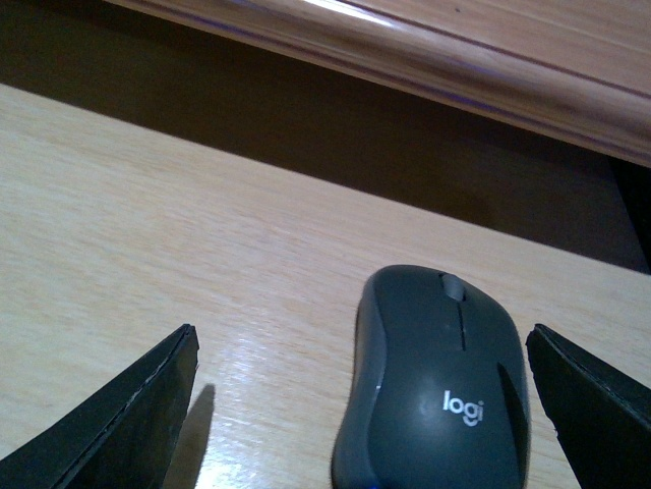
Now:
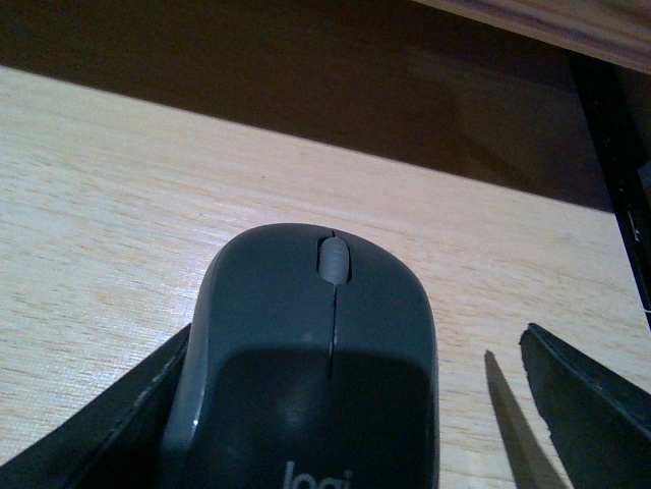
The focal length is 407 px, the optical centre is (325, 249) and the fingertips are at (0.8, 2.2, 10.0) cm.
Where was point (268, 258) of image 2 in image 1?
[408, 281]
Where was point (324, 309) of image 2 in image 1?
[454, 312]
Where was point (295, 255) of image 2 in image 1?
[426, 280]
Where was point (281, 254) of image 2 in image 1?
[416, 279]
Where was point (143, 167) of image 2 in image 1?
[303, 221]
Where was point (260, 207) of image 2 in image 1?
[383, 254]
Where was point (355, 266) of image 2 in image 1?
[466, 292]
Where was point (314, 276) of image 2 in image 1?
[443, 295]
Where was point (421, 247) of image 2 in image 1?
[499, 291]
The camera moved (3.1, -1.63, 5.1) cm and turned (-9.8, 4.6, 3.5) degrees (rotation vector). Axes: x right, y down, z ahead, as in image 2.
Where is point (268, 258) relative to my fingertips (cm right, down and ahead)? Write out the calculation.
In image 1: (408, 281)
Lens distortion: small
Without the rotation = (408, 281) rotated by (9.8, -4.6, -3.5) degrees = (374, 207)
Shift in x = 374 - 268 = 106 px
Pixels from centre = 374 - 325 = 49 px
Depth = (focal length * move right - pixels from centre * move ahead) / shift = (407 * 3.1 - 49 * 5.1) / 106 = (1261.7 - 249.9) / 106 = 1011.8 / 106 = 9.5 cm
Right of the camera = (x - centre x) * depth / focal length = (268 - 325) * 9.5 / 407 = -1.3 cm
Down from the camera = (y - centre y) * depth / focal length = (258 - 249) * 9.5 / 407 = 0.2 cm
Offset = (right, down, depth) - fingertips = (-1.3, 0.2, 9.5) - (0.8, 2.2, 10.0) = (-2.1, -2.0, -0.5) cm
Between the fingers? no
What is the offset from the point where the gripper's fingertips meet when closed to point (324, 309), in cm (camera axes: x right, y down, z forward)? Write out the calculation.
In image 1: (454, 312)
Lens distortion: small
Without the rotation = (454, 312) rotated by (9.8, -4.6, -3.5) degrees = (419, 235)
Shift in x = 419 - 324 = 95 px
Pixels from centre = 419 - 325 = 94 px
Depth = (focal length * move right - pixels from centre * move ahead) / shift = (407 * 3.1 - 94 * 5.1) / 95 = (1261.7 - 479.4) / 95 = 782.3 / 95 = 8.2 cm
Right of the camera = (x - centre x) * depth / focal length = (324 - 325) * 8.2 / 407 = 0.0 cm
Down from the camera = (y - centre y) * depth / focal length = (309 - 249) * 8.2 / 407 = 1.2 cm
Offset = (right, down, depth) - fingertips = (0.0, 1.2, 8.2) - (0.8, 2.2, 10.0) = (-0.8, -1.0, -1.8) cm
Between the fingers? maybe
